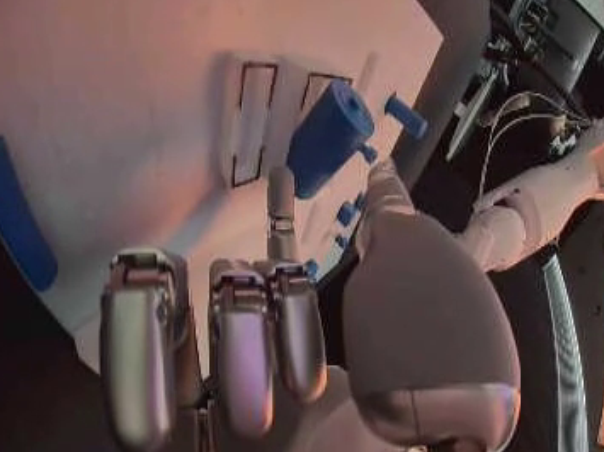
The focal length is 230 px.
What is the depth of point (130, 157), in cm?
7.3
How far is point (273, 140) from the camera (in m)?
0.121
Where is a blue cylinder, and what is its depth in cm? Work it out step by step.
Location: (339, 123)
Endpoints: (304, 122), (344, 161)
Size in pixels = sqrt((344 - 304)**2 + (161 - 122)**2) = 56 px
True size ~ 2.8 cm
Depth = focal length * true size / size in pixels = 230 * 2.8 / 56 = 11.5 cm
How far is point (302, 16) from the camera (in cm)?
9.4
